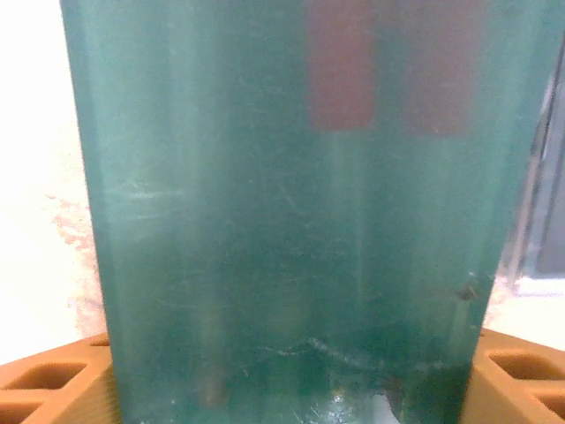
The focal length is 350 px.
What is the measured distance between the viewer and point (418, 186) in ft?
0.188

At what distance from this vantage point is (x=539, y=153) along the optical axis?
0.072 m

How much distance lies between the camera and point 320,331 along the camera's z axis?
0.066 m

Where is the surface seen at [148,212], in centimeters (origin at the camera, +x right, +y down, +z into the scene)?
(-2.2, 0.0, 5.7)

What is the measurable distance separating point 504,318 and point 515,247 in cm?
2.5

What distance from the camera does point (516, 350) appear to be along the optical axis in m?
0.071

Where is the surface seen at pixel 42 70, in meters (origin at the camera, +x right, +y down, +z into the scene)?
(-0.052, -0.031, 0.074)

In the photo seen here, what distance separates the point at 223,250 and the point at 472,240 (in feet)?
0.145

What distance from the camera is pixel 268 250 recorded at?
0.060 m

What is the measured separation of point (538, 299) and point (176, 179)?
95 mm

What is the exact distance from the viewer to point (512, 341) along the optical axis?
74mm

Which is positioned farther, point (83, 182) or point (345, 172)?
point (83, 182)

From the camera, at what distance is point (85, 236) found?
0.285 ft

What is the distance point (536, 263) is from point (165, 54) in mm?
91

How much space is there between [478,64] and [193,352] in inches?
2.75

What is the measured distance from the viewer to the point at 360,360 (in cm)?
6.7

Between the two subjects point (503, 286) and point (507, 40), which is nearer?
point (507, 40)

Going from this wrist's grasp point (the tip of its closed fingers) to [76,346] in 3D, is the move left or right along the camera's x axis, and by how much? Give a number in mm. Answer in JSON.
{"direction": "left", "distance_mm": 46}

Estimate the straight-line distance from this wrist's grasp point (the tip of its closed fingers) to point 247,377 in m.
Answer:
0.027

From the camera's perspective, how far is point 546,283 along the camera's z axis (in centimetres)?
8.7

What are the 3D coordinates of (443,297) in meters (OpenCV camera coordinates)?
(0.030, 0.016, 0.063)

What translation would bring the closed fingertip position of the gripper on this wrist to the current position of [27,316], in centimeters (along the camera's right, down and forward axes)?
(-7.1, -0.4, 0.2)

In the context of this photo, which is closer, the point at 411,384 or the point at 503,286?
the point at 411,384
